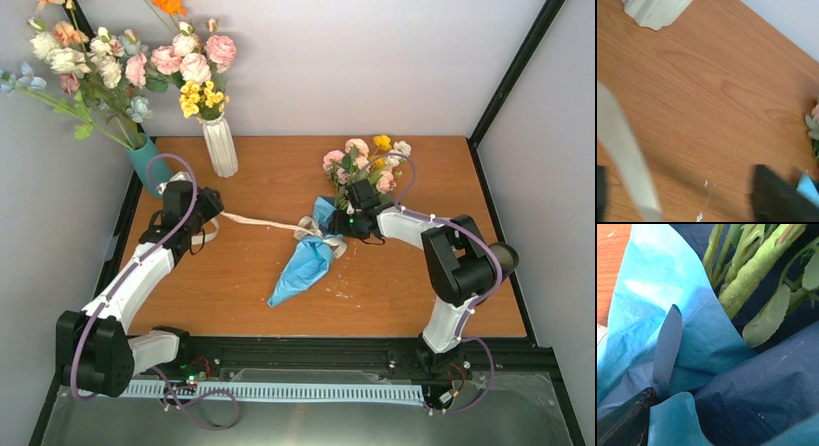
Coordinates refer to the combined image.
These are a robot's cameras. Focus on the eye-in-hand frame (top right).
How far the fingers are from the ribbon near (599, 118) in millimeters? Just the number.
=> 185
